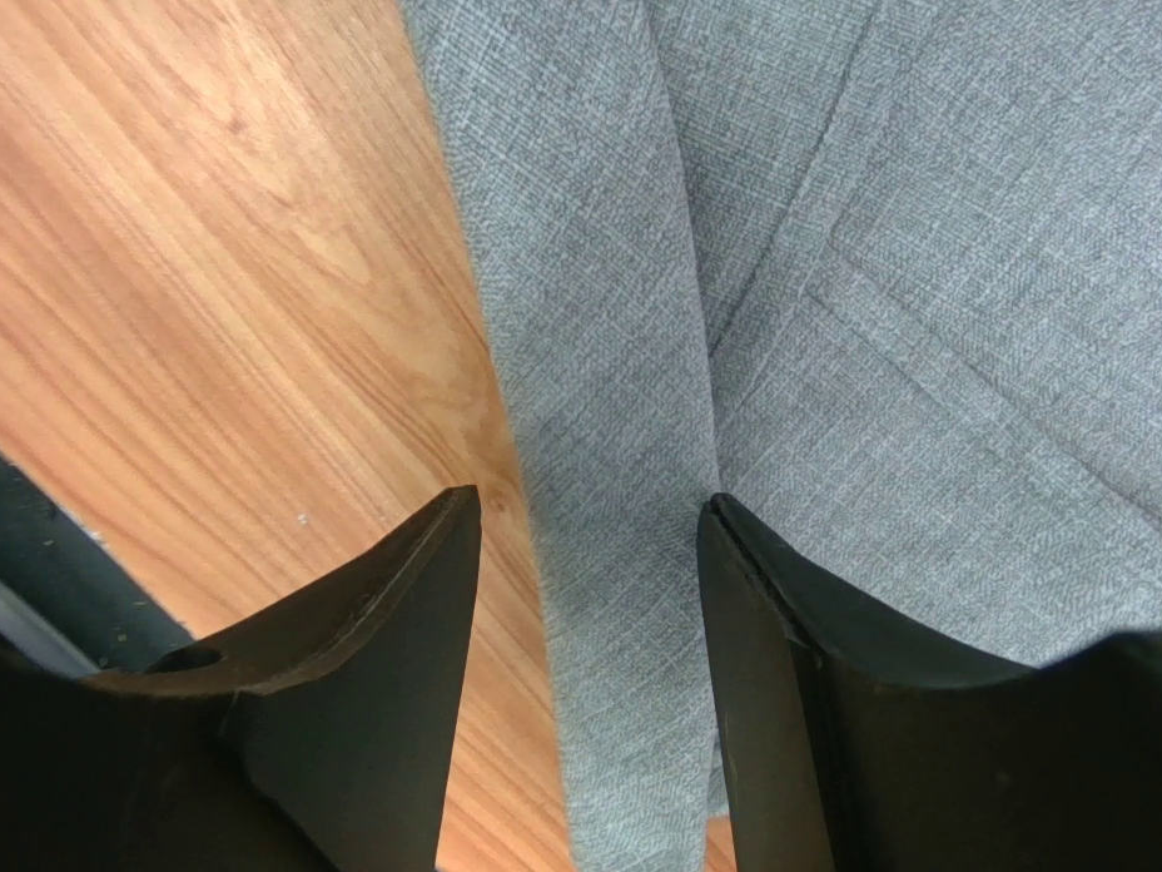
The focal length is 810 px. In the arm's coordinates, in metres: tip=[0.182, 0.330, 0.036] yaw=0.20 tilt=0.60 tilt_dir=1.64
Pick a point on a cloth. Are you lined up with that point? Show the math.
Cloth: at (929, 231)
Spot straight below the gripper: (584, 508)
Gap right in the picture ≈ 0.071 m
Gap up in the picture ≈ 0.049 m
Picture right, in the arm's axes = (cos(yaw), sin(yaw)) = (cos(0.20), sin(0.20)) = (0.980, 0.199)
Picture up, in the arm's axes = (-sin(yaw), cos(yaw)) = (-0.199, 0.980)
Move = gap right × picture right + gap up × picture up = 0.071 × (0.980, 0.199) + 0.049 × (-0.199, 0.980) = (0.060, 0.062) m
New position = tip + move = (0.182, 0.330) + (0.060, 0.062) = (0.242, 0.392) m
Length of the move = √(0.060² + 0.062²) = 0.086 m
Lined up (within 0.02 m)? 0.086 ≥ 0.02, so no
